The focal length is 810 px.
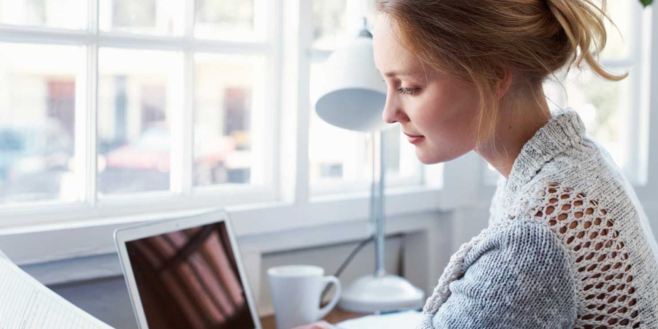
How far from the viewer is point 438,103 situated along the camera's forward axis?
3.64 ft

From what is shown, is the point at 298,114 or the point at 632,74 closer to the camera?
the point at 298,114

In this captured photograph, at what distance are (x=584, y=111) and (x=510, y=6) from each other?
1723mm

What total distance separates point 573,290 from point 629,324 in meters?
0.11

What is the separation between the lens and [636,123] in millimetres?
2659

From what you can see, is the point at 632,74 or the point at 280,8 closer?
the point at 280,8

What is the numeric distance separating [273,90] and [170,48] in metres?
0.30

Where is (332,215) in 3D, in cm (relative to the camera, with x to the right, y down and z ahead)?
(1, 13, 206)

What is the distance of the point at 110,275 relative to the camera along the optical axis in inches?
63.6

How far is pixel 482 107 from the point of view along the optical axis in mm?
1095

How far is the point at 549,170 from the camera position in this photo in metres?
1.07

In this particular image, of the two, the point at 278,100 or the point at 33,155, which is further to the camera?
the point at 278,100

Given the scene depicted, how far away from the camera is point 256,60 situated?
202 cm

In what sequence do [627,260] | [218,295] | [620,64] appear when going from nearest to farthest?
1. [627,260]
2. [218,295]
3. [620,64]

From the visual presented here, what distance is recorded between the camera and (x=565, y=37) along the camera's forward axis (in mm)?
1118

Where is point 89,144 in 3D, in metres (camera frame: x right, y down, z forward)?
(-0.49, -0.04, 1.68)

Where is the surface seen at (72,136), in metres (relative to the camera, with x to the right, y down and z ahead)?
(-0.54, -0.06, 1.73)

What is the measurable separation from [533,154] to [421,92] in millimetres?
174

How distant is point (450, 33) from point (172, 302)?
696 mm

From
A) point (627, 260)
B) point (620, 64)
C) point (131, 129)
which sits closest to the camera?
point (627, 260)

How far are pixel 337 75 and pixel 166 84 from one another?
512mm

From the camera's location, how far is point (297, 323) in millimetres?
1677

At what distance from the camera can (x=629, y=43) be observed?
265 cm
